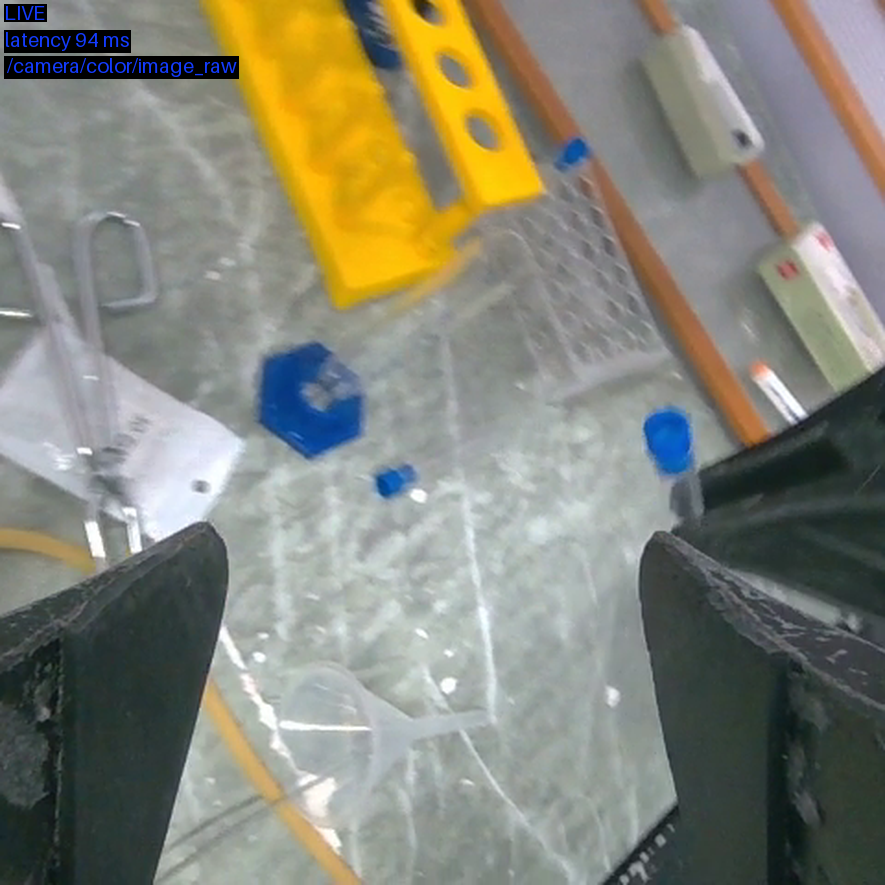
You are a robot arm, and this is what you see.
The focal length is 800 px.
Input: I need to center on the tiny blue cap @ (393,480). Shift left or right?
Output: left
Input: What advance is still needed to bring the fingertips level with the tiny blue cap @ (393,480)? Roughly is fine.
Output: 15 centimeters
